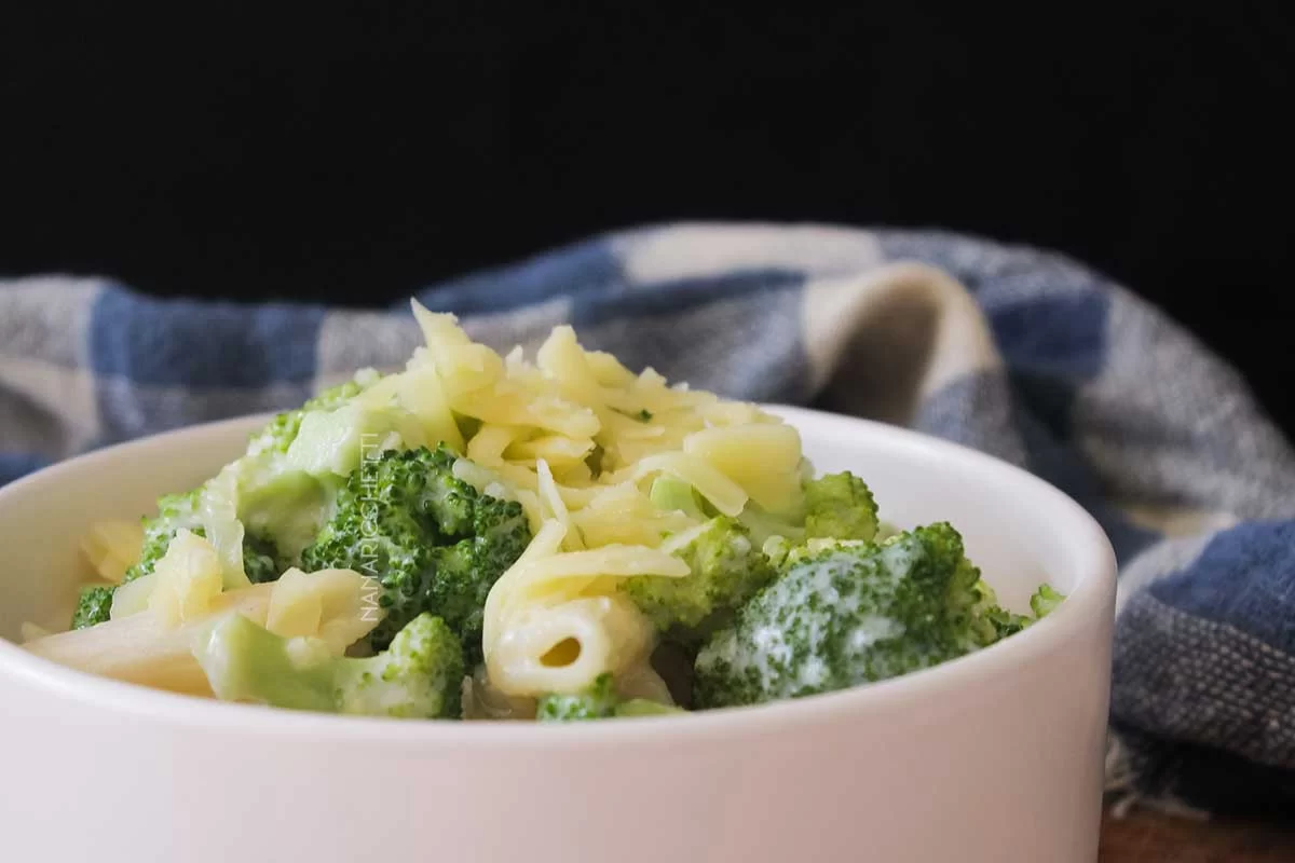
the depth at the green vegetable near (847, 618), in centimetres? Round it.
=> approximately 25 cm
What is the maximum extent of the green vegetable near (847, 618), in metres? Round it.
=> approximately 0.03 m
